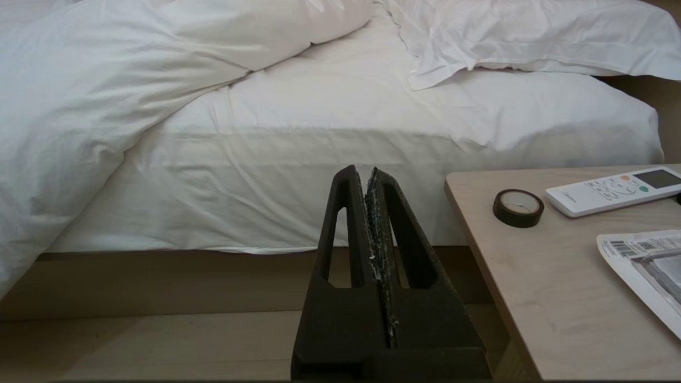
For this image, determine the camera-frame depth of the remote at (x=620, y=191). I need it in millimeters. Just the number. 449
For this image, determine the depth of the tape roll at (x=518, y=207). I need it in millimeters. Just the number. 421
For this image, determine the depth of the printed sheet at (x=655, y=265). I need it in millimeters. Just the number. 345
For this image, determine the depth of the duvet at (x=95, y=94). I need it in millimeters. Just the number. 486
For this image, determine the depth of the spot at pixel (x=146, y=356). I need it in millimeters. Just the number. 809
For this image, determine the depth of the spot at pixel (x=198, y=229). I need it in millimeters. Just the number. 616
